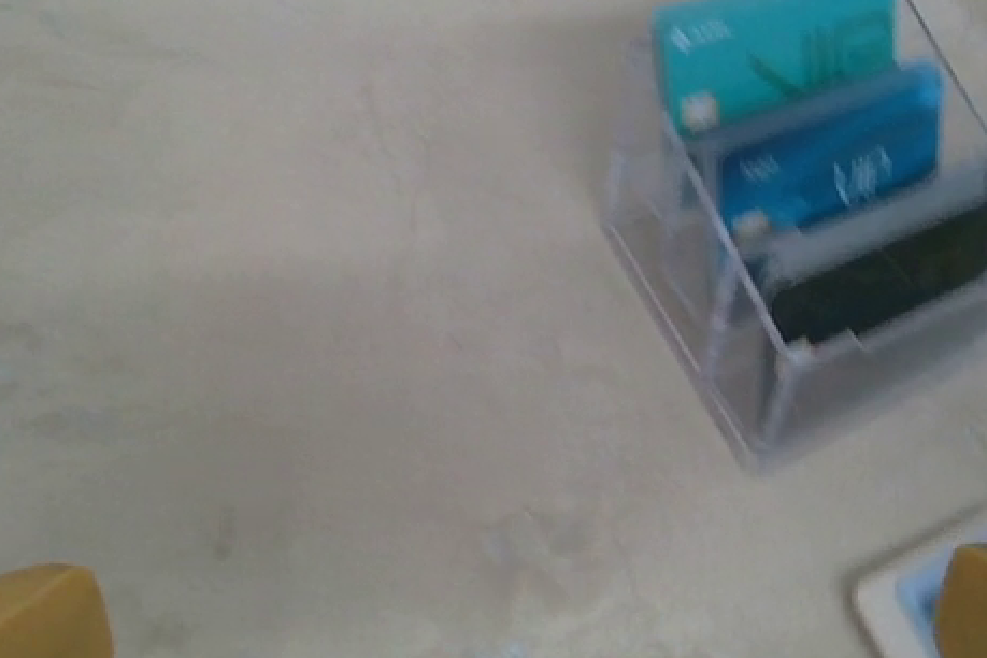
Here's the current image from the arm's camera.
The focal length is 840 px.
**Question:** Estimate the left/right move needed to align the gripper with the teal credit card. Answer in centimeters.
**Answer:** 6.6 centimeters to the right, roughly.

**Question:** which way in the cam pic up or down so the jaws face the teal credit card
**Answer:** Needs to go up.

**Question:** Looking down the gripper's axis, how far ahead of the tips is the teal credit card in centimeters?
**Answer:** Roughly 17.9 centimeters.

